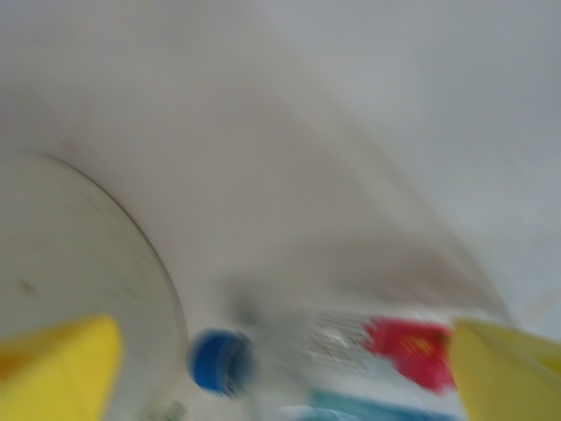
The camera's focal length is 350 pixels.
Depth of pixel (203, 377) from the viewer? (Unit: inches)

approximately 6.9 inches

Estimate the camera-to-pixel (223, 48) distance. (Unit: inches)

approximately 6.1 inches

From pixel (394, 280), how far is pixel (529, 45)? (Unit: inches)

approximately 4.0 inches

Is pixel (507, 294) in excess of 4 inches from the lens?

yes

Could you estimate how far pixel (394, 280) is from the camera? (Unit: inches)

approximately 6.2 inches

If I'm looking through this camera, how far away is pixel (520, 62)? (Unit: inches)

approximately 4.5 inches

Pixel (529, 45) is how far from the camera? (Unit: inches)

approximately 4.4 inches

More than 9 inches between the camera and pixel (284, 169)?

no

